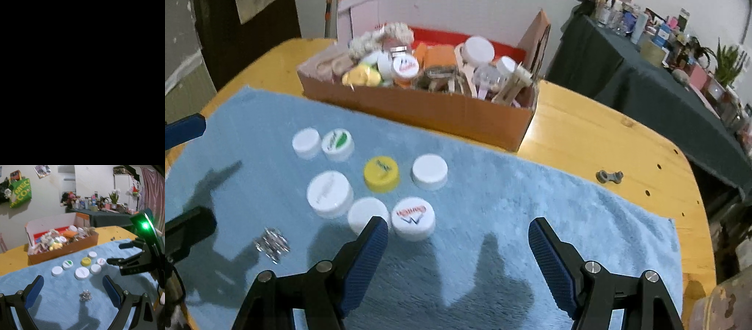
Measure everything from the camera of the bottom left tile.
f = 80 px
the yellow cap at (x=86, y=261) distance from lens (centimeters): 23.6
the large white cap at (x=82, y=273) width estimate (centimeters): 4.0
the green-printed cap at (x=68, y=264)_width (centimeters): 3.2
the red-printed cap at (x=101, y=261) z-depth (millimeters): 230
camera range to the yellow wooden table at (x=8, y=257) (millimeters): 297
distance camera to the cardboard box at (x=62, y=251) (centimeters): 26.2
